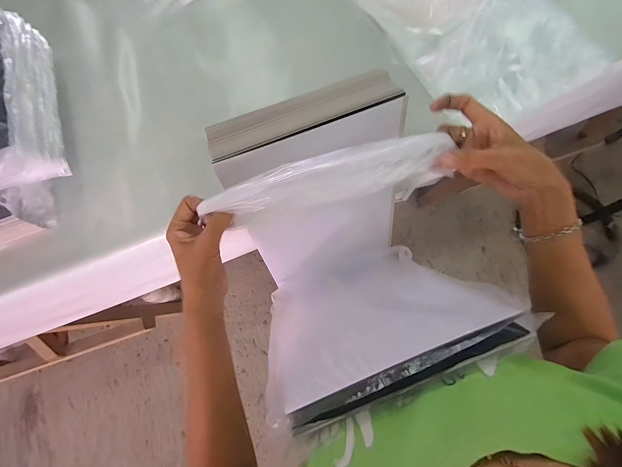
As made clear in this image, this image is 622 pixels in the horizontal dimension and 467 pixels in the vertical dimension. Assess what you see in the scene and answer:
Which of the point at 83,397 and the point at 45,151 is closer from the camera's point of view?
the point at 45,151

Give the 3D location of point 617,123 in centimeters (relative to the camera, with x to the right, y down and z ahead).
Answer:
(114.6, -41.0, 112.3)

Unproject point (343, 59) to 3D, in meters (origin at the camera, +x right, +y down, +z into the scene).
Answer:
(0.064, -0.345, 0.594)

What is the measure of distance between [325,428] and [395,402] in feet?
0.23

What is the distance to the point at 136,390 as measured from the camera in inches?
43.71

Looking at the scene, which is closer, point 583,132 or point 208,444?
point 208,444

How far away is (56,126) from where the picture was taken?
1.572ft

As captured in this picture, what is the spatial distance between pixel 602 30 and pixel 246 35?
2.483ft

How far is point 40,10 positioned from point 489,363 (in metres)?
0.93

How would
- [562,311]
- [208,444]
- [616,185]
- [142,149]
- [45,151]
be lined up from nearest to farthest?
[208,444]
[562,311]
[45,151]
[142,149]
[616,185]

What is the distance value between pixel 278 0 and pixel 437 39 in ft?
1.09

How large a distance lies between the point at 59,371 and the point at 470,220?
1728mm

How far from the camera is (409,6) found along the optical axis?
562 mm

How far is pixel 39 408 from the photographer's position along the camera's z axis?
1.08 meters

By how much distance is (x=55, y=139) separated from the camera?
1.528 feet

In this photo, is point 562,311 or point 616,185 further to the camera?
point 616,185

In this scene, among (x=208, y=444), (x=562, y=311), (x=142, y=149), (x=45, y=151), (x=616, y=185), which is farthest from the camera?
(x=616, y=185)

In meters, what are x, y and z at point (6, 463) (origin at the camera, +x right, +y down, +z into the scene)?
(-1.026, 0.773, 1.013)

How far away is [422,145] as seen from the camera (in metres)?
0.32

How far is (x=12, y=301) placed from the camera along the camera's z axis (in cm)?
48.7

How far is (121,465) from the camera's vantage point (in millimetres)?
1025

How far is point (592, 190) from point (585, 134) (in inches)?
8.73

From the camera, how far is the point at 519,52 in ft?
1.79
